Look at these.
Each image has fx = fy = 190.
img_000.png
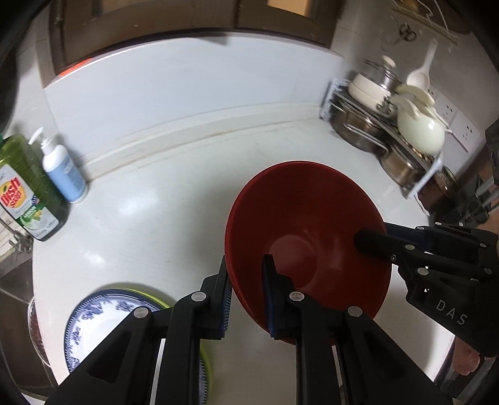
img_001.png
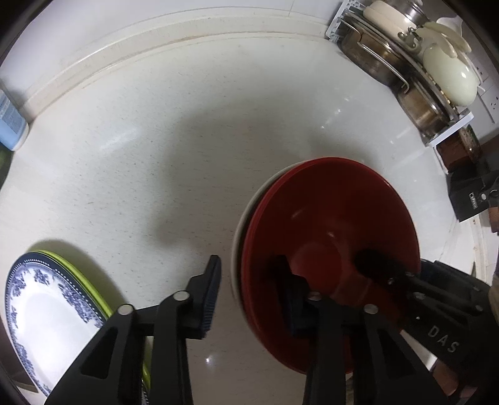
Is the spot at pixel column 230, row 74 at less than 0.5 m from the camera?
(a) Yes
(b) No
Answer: a
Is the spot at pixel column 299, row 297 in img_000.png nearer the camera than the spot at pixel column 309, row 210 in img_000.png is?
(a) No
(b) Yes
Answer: b
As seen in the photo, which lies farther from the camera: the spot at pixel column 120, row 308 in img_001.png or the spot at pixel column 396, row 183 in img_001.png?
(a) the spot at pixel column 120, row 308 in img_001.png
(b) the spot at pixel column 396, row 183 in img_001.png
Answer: b
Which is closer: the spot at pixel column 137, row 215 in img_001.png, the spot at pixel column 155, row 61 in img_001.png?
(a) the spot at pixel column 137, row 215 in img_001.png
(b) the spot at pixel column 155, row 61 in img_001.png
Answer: a
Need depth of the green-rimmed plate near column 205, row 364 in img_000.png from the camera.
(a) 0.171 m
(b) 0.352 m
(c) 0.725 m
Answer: a
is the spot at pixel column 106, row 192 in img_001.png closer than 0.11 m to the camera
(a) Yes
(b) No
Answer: b
